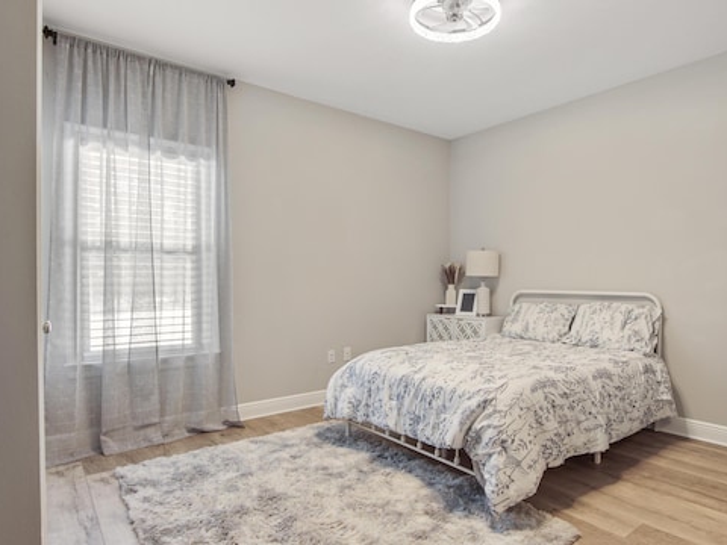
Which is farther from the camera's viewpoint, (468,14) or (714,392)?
(714,392)

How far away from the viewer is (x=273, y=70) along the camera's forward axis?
3.52m

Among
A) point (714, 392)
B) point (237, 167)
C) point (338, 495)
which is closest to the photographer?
point (338, 495)

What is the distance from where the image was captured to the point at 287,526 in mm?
2067

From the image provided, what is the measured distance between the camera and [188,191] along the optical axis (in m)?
3.47

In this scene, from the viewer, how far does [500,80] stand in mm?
3522

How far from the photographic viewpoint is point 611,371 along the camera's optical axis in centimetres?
270

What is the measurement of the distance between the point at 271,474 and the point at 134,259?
5.52ft

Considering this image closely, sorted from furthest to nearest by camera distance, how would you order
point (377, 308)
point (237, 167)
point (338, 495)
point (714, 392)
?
point (377, 308) > point (237, 167) > point (714, 392) > point (338, 495)

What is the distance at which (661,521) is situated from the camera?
2003 mm

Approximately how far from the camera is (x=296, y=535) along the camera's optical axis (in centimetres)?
199

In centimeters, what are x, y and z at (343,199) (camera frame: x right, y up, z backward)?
(-17, 66, -429)

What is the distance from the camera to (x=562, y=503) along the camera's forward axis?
2.21 meters

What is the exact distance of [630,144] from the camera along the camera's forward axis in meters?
3.48

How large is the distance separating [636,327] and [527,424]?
5.30ft

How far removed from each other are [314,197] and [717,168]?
9.90ft

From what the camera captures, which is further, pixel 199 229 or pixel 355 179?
pixel 355 179

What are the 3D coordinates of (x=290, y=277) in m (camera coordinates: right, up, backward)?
(-0.60, -0.04, -3.99)

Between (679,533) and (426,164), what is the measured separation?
3811mm

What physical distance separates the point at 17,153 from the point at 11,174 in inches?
1.8

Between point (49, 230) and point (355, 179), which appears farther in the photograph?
point (355, 179)

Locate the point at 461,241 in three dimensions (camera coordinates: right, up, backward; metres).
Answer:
(1.05, 0.33, -4.96)

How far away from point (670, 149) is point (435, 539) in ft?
10.1
